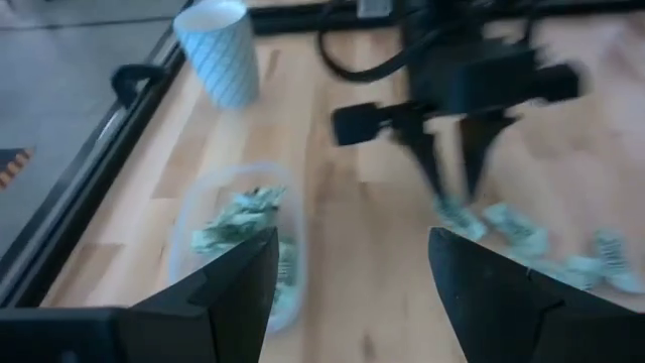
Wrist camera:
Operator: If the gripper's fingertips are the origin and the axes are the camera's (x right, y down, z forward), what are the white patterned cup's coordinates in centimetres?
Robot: (-14.0, -21.8, 27.5)
